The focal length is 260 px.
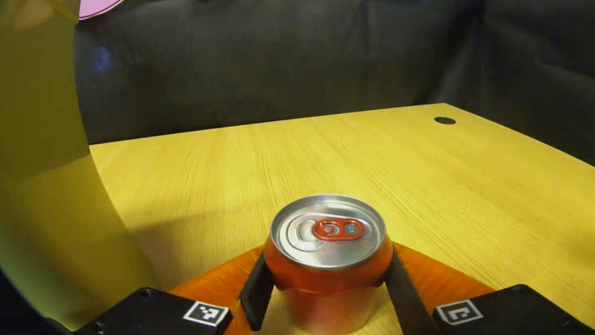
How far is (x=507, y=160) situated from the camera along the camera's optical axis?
33.5 cm

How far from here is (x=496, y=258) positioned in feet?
0.555

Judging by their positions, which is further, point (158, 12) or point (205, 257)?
point (158, 12)

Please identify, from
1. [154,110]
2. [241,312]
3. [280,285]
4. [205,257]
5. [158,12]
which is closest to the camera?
[241,312]

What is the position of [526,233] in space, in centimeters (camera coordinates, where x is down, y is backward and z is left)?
(9.3, -18.3, -23.9)

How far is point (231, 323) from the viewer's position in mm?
74

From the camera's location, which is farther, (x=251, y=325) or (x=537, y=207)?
(x=537, y=207)

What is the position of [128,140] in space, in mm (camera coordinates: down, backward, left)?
(-55, -491, 391)

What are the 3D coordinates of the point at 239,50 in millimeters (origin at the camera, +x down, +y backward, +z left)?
(-273, -476, 130)

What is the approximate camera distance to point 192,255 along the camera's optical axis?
0.211 metres

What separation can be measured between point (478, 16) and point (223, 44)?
2.636 feet

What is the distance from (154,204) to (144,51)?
372mm

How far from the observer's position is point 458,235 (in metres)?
0.209

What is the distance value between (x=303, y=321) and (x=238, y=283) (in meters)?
0.059

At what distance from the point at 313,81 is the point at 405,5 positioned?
351mm

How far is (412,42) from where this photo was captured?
559 millimetres

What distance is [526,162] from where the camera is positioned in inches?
12.66

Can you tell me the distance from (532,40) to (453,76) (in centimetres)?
32.2

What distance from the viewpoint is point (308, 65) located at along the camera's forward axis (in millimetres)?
535

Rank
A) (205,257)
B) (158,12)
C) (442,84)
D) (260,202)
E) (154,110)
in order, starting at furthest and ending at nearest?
(442,84), (154,110), (158,12), (260,202), (205,257)

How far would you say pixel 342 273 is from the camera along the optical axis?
0.094 metres

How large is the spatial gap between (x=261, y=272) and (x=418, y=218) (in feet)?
0.628
